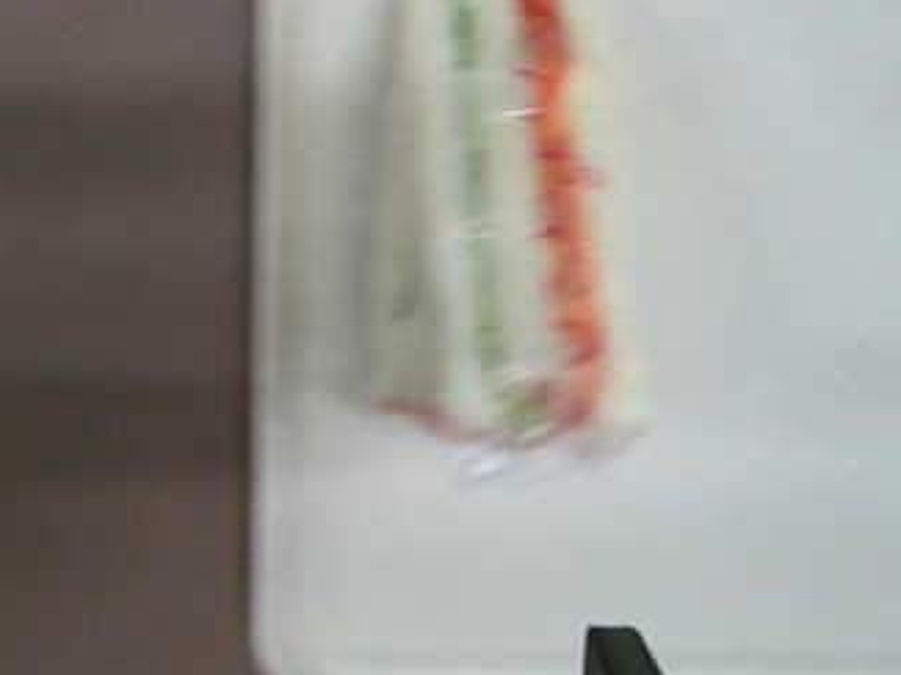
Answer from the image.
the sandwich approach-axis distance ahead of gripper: 0.108 metres.
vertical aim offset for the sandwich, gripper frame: Up by 0.059 metres.
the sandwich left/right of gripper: Right.
